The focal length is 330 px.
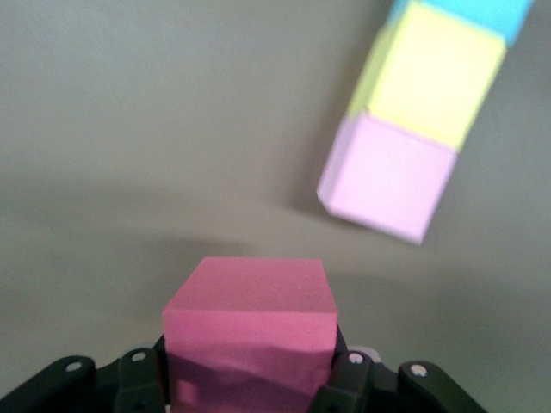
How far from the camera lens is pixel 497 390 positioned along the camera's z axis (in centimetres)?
29.1

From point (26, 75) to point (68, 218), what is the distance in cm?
10.6

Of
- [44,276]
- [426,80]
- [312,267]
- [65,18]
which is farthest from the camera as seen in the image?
[44,276]

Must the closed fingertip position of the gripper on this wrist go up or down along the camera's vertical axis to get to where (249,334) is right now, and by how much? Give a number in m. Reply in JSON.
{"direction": "up", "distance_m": 0.022}

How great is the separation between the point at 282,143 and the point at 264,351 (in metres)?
0.170

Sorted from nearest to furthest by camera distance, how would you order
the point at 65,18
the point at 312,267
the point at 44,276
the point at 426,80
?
the point at 312,267 < the point at 426,80 < the point at 65,18 < the point at 44,276

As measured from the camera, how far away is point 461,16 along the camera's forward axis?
0.183 m

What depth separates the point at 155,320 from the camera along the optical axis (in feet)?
0.897

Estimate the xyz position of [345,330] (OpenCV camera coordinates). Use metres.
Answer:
(0.056, 0.101, 0.278)

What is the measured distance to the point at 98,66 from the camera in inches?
9.34

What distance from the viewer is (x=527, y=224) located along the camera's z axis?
263 mm

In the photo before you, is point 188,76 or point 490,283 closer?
point 188,76

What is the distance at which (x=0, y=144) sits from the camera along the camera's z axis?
246 millimetres

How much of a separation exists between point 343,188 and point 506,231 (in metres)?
0.159

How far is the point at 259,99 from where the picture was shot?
0.798ft

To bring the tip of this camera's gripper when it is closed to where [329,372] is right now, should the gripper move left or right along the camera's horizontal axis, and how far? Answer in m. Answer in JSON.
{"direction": "right", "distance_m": 0.028}

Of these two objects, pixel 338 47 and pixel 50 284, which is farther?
pixel 50 284

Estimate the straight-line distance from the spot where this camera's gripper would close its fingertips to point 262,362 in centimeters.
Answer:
5.5

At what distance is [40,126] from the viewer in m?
0.244

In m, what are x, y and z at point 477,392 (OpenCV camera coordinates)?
(0.175, 0.161, 0.291)

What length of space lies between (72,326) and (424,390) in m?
0.280

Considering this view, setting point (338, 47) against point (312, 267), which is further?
point (338, 47)

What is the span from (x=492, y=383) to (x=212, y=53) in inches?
14.05

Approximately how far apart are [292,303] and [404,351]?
21.6 cm

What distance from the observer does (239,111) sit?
0.803 feet

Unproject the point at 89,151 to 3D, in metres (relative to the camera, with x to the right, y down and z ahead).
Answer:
(-0.141, -0.044, 0.248)

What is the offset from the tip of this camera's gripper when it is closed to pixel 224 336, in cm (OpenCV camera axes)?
(-0.7, -2.0, -5.5)
